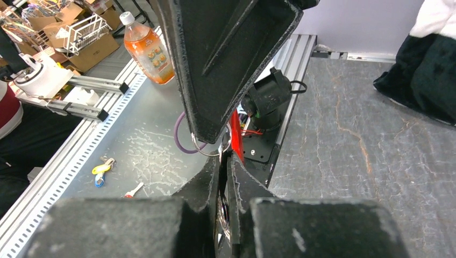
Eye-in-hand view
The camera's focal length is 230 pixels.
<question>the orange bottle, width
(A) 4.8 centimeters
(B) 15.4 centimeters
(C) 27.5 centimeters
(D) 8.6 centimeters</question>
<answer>(D)</answer>
